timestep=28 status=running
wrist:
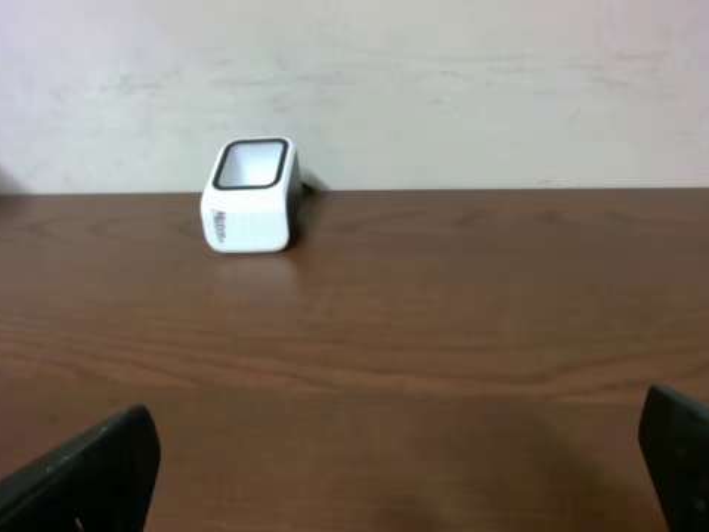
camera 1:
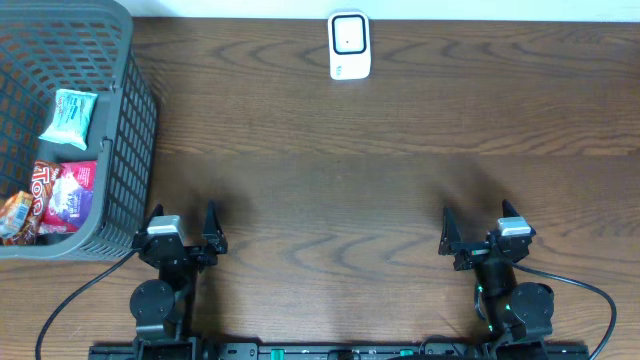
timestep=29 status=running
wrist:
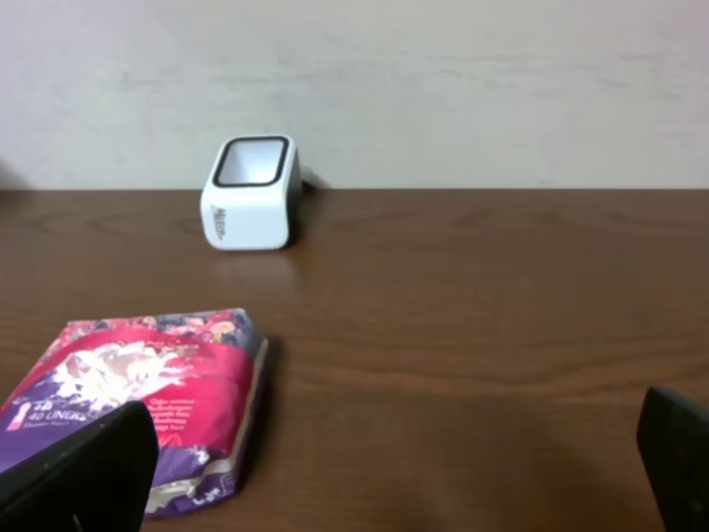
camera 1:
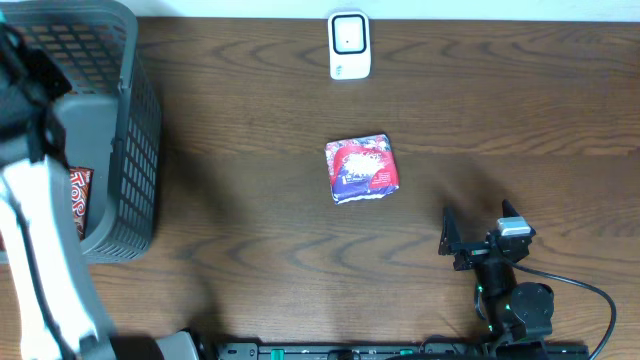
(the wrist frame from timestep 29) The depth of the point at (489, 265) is 44.0 cm.
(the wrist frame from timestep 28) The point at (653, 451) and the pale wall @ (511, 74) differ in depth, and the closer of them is the point at (653, 451).
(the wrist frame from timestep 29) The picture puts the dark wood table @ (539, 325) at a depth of 36.1 cm.
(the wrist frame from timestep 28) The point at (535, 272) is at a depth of 42.4 cm.
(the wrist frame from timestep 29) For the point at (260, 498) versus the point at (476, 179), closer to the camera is the point at (260, 498).
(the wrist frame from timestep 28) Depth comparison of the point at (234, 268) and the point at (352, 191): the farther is the point at (352, 191).
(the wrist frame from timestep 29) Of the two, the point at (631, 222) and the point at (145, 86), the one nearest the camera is the point at (631, 222).
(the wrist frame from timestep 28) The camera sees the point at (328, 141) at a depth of 58.6 cm.
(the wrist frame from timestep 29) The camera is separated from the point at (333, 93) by 55.4 cm.
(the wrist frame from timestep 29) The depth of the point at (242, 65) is 55.7 cm.
